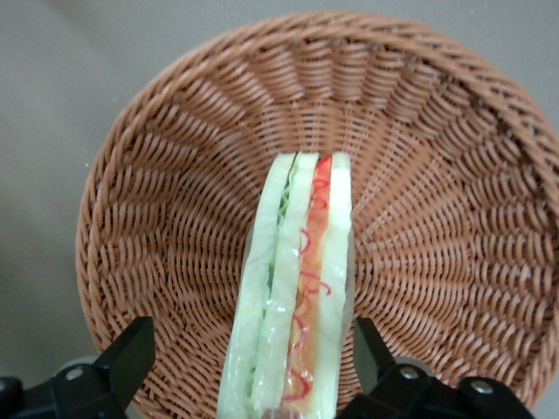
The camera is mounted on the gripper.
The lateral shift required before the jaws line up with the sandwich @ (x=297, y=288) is 19 mm to the right.
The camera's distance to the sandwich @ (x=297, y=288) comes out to 154 mm.
